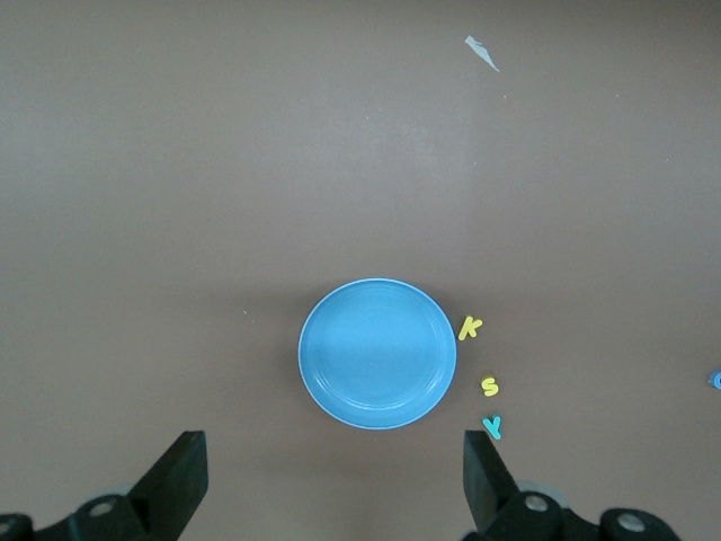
Determine the left-right offset of the blue plate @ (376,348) from the fingertips.
A: left by 2.6 cm B: right by 2.6 cm
B
how far till the fingertips are even with the blue plate
A: 40.1 cm B: 73.2 cm C: 21.9 cm
A
